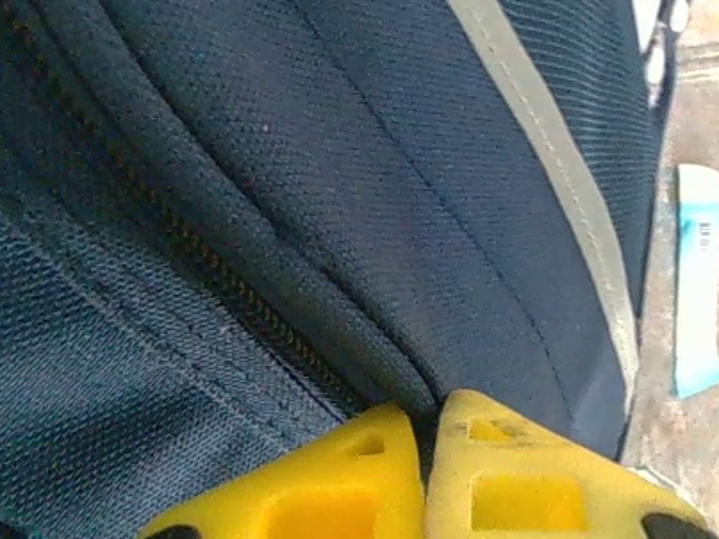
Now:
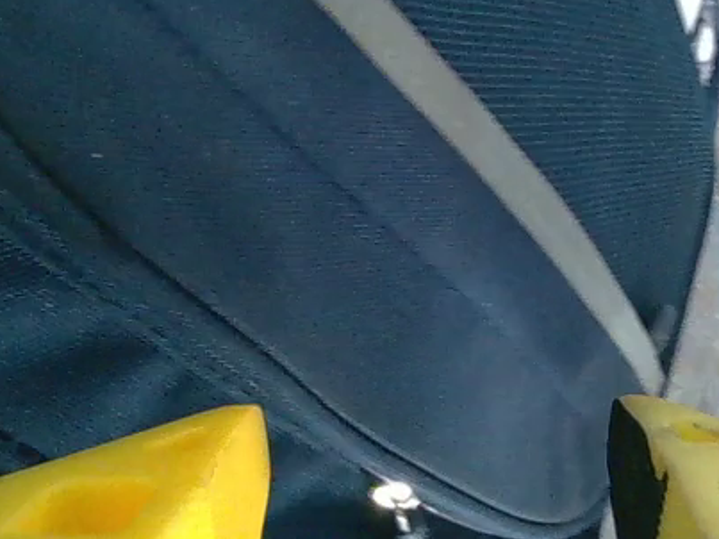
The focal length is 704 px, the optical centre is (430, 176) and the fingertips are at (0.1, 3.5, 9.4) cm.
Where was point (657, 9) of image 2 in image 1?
[623, 25]
